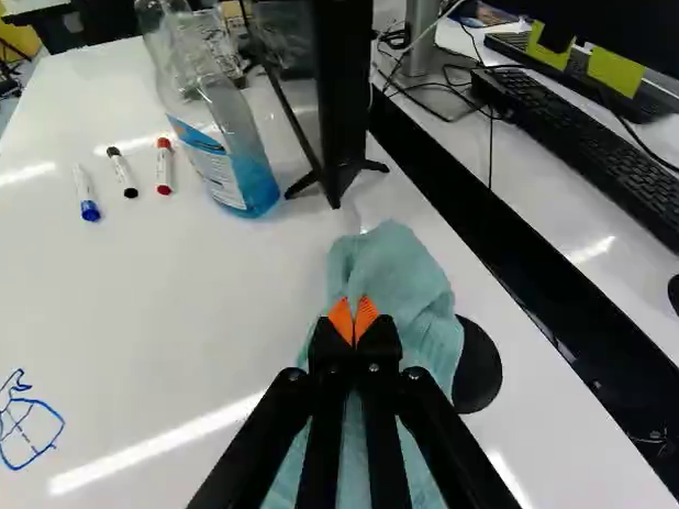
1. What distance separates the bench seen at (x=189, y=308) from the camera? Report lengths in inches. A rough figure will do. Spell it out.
eleven inches
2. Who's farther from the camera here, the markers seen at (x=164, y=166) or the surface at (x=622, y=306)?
the markers seen at (x=164, y=166)
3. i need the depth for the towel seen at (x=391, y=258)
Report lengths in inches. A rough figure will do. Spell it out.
eight inches
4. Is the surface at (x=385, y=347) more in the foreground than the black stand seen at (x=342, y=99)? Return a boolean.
true
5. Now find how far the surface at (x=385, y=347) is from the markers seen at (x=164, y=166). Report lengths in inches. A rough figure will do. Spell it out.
sixteen inches
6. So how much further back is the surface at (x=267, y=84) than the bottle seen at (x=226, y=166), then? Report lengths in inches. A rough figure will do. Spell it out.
eleven inches
